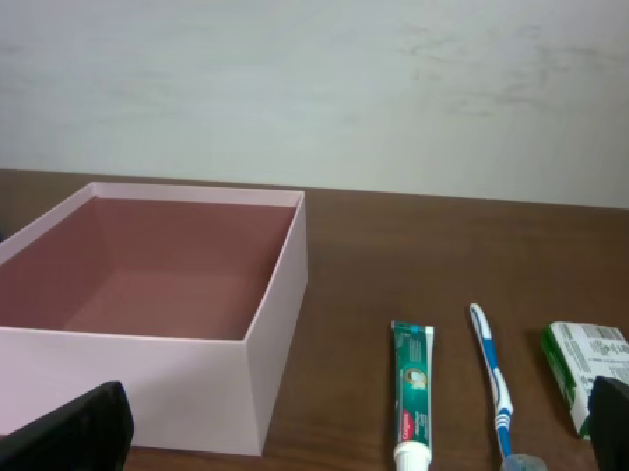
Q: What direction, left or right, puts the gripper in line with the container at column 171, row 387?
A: Left
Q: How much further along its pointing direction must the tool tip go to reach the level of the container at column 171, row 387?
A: Around 0.119 meters
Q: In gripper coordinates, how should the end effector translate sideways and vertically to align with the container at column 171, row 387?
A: Left by 0.098 meters and down by 0.105 meters
